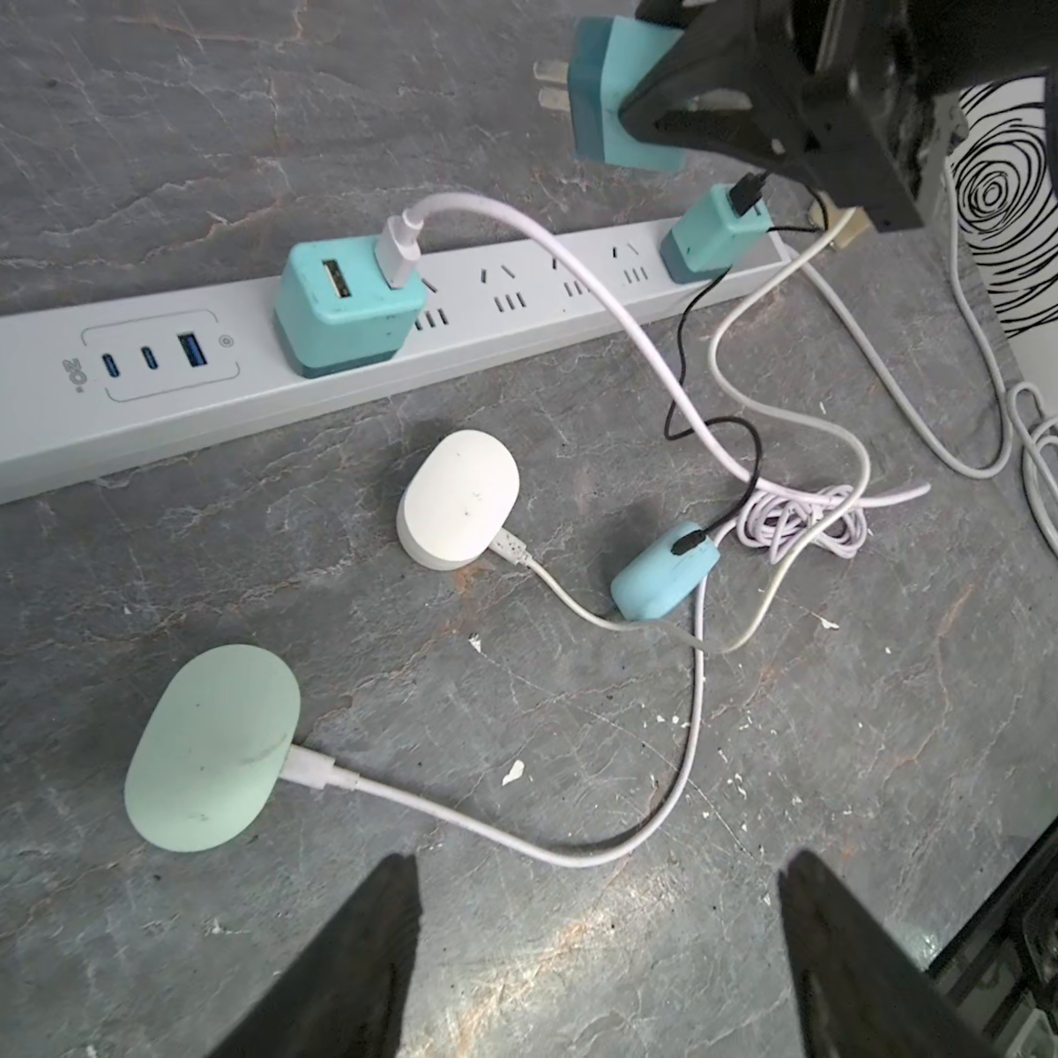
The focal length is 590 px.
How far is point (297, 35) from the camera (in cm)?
29.6
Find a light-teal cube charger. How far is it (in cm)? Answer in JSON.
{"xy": [658, 582], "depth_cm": 27.1}
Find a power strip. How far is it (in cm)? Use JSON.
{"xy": [64, 394], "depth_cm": 18.6}
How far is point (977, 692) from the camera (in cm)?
42.6
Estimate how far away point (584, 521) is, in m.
0.304
